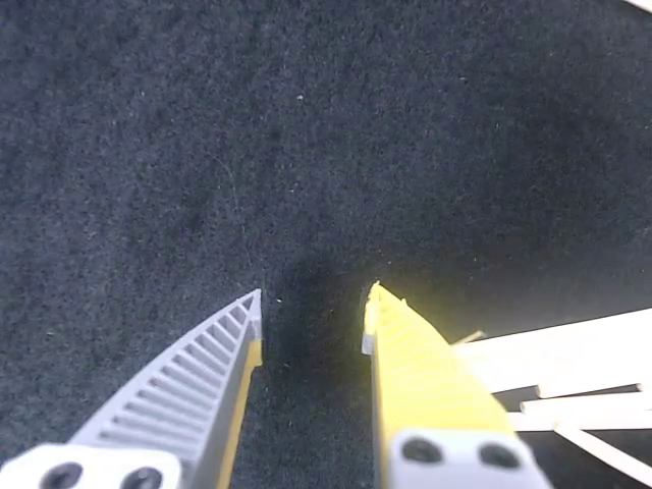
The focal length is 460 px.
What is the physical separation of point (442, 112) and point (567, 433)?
0.10 meters

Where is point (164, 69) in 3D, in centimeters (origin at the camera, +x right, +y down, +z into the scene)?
(-4.4, -5.0, 13.7)

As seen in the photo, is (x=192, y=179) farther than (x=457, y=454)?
Yes

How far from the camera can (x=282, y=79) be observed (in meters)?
0.14

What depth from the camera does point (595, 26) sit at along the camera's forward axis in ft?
0.48

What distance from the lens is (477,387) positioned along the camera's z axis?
0.296ft

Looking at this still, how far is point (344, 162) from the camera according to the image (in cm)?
14.2

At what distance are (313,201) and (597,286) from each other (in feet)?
0.31

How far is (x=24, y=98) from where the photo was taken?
0.14m

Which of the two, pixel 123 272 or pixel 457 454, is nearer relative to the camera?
pixel 457 454

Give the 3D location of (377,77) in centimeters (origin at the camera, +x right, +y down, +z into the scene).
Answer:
(1.9, -4.9, 14.2)

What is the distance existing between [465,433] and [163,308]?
9.5cm

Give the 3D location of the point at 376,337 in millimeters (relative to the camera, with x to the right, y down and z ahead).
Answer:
(15, 24, 111)

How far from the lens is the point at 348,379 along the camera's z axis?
0.475ft

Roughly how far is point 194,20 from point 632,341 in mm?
165

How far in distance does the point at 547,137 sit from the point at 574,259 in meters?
0.04

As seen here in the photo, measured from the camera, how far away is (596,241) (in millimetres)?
149

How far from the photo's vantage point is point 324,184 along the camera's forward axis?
0.14 meters

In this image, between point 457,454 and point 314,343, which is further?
point 314,343

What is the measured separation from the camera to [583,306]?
5.84 inches

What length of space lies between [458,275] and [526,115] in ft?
0.18
